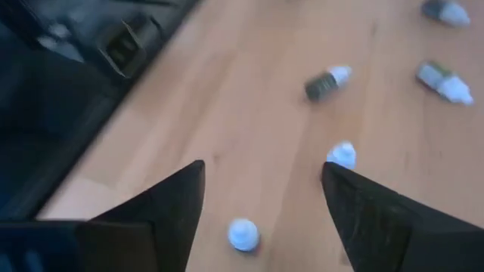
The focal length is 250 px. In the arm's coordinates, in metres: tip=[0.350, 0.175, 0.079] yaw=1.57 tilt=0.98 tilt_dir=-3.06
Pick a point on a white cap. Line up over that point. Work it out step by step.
White cap: at (243, 229)
Spot straight below the gripper: (269, 227)
Offset right in the picture ≈ -0.015 m
Offset up in the picture ≈ -0.011 m
Picture right, in the arm's axes = (cos(yaw), sin(yaw)) = (cos(1.57), sin(1.57)) = (0.001, 1.000)
Picture up, in the arm's axes = (-sin(yaw), cos(yaw)) = (-1.000, 0.001)
Move = offset right × picture right + offset up × picture up = -0.015 × (0.001, 1.000) + (-0.011) × (-1.000, 0.001) = (0.011, -0.015) m
New position = tip + move = (0.350, 0.175) + (0.011, -0.015) = (0.361, 0.160) m
Distance to move = √(0.011² + (-0.015)²) = 0.019 m
Lined up before the move (within 0.02 m)? 0.019 < 0.02, so yes
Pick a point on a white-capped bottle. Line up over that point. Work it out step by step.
White-capped bottle: at (437, 78)
Spot straight below the gripper: (269, 227)
Offset right in the picture ≈ 0.155 m
Offset up in the picture ≈ 0.115 m
Picture right, in the arm's axes = (cos(yaw), sin(yaw)) = (cos(1.57), sin(1.57)) = (0.001, 1.000)
Picture up, in the arm's axes = (-sin(yaw), cos(yaw)) = (-1.000, 0.001)
Move = offset right × picture right + offset up × picture up = 0.155 × (0.001, 1.000) + 0.115 × (-1.000, 0.001) = (-0.115, 0.155) m
New position = tip + move = (0.350, 0.175) + (-0.115, 0.155) = (0.235, 0.330) m
Distance to move = √((-0.115)² + 0.155²) = 0.193 m
Lined up before the move (within 0.02 m)? 0.193 ≥ 0.02, so no
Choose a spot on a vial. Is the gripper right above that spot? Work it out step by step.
Vial: at (454, 15)
Spot straight below the gripper: (269, 227)
Offset right in the picture ≈ 0.207 m
Offset up in the picture ≈ 0.200 m
Picture right, in the arm's axes = (cos(yaw), sin(yaw)) = (cos(1.57), sin(1.57)) = (0.001, 1.000)
Picture up, in the arm's axes = (-sin(yaw), cos(yaw)) = (-1.000, 0.001)
Move = offset right × picture right + offset up × picture up = 0.207 × (0.001, 1.000) + 0.200 × (-1.000, 0.001) = (-0.200, 0.207) m
New position = tip + move = (0.350, 0.175) + (-0.200, 0.207) = (0.150, 0.382) m
Distance to move = √((-0.200)² + 0.207²) = 0.288 m
Lined up (within 0.02 m)? 0.288 ≥ 0.02, so no
